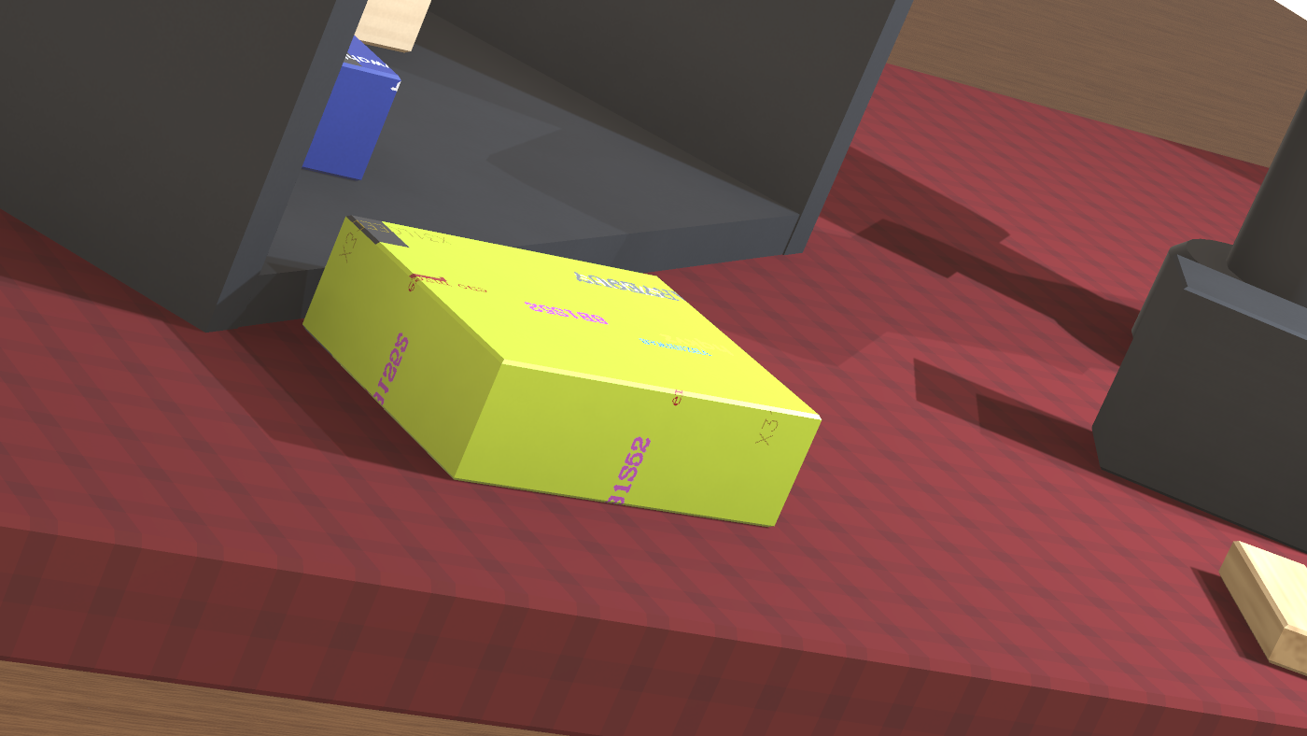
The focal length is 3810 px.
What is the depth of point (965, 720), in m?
0.834
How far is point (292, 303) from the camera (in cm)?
85.9
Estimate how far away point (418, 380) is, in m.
0.821
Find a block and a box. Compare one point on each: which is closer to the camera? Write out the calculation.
Block: at (1271, 601), depth ≈ 92.9 cm
Box: at (558, 375), depth ≈ 80.7 cm
Depths: 80.7 < 92.9
Closer to the camera: box
